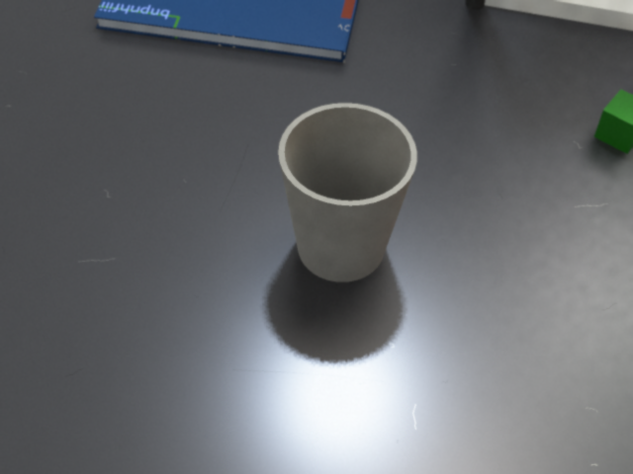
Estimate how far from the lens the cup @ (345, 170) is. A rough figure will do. Approximately 55 centimeters
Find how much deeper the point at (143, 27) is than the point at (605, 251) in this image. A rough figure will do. Approximately 10 centimeters
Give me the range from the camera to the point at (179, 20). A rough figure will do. Approximately 66 centimeters
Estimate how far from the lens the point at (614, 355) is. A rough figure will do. Approximately 52 centimeters
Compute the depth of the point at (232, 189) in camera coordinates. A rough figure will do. Approximately 58 centimeters
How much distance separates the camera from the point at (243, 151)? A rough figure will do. Approximately 60 centimeters
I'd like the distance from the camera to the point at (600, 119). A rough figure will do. Approximately 60 centimeters
